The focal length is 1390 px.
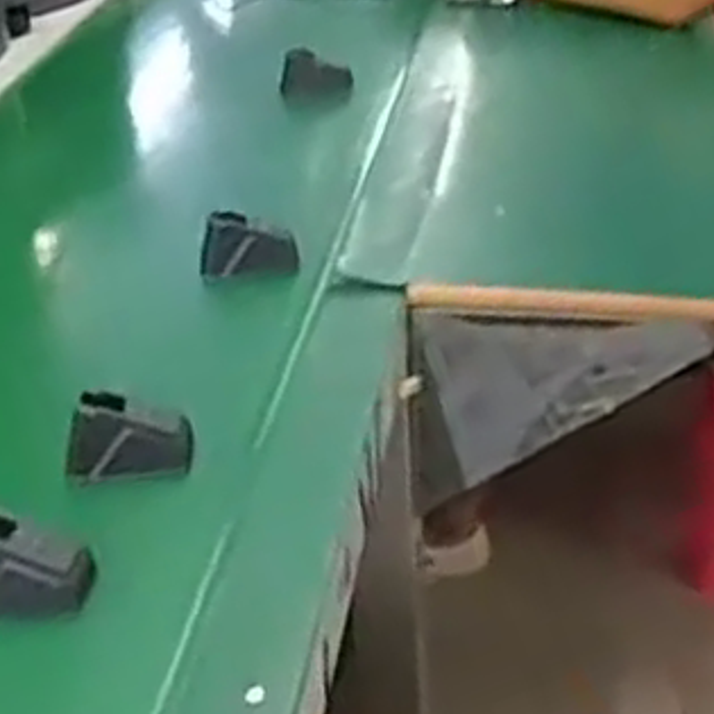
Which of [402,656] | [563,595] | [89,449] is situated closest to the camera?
[89,449]

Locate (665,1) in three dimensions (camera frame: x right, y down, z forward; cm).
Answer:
(31.0, -35.8, 140.4)

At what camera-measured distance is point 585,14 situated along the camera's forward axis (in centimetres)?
145.5

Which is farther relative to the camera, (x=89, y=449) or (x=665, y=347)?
(x=665, y=347)

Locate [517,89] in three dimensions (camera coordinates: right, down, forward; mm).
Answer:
(175, -291, 1512)

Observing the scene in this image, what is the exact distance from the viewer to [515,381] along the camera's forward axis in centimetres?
95.0

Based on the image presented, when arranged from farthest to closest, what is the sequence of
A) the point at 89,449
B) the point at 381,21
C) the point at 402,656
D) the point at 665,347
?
the point at 381,21 → the point at 402,656 → the point at 665,347 → the point at 89,449

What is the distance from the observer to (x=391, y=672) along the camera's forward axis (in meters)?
1.036

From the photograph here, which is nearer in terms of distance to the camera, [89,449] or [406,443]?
[89,449]

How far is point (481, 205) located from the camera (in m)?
1.581

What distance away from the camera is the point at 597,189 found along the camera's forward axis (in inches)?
61.05

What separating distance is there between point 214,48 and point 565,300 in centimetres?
93.1

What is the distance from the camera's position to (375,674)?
3.383 feet

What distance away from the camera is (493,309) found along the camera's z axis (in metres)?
0.917

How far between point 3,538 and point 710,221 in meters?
1.044

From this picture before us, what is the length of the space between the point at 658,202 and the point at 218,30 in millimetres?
576

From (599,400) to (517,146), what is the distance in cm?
64.4

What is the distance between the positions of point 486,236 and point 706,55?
326 mm

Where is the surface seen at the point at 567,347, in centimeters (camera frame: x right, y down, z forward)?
(13.8, -0.7, 93.0)

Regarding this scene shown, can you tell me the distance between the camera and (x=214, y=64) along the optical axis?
171.3 cm

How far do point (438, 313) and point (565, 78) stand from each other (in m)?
0.651

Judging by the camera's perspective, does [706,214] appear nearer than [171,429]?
No

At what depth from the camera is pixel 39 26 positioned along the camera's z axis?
1563mm
